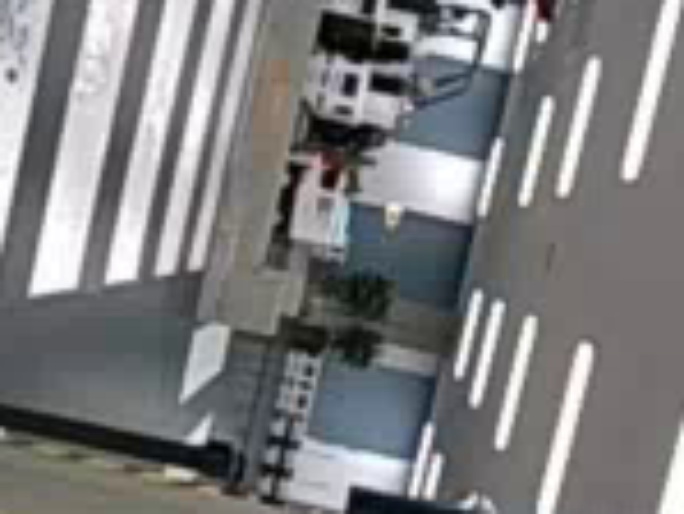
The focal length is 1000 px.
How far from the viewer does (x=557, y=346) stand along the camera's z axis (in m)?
7.553

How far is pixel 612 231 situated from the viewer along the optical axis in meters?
6.898

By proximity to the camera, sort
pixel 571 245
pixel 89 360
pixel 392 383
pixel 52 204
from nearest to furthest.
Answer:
pixel 52 204 → pixel 89 360 → pixel 571 245 → pixel 392 383

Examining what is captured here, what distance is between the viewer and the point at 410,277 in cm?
1242.5

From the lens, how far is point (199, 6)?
4.902 m

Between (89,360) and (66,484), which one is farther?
(89,360)

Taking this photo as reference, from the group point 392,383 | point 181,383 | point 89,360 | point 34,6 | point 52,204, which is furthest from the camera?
point 392,383

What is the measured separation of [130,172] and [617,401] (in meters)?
3.112

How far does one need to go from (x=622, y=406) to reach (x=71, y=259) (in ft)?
10.924

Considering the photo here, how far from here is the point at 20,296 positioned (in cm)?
330.6

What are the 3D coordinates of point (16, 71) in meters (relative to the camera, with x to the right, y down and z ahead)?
(-0.920, -0.523, 2.836)

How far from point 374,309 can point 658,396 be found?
24.778 feet

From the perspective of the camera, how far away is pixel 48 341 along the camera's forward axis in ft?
12.203

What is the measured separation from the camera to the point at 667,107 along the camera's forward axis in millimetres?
6326

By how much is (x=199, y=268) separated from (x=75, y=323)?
2647mm

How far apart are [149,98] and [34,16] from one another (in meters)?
1.443

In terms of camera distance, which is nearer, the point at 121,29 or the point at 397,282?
the point at 121,29

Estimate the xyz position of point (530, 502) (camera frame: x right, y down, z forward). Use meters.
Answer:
(1.337, 1.753, 6.973)

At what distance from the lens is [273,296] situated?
7650mm

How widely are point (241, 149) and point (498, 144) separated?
567.7 cm

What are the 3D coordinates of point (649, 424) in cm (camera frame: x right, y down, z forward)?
(158.1, 86.6, 506.0)

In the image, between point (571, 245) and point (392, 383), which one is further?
point (392, 383)

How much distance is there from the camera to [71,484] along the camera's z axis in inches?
113.77
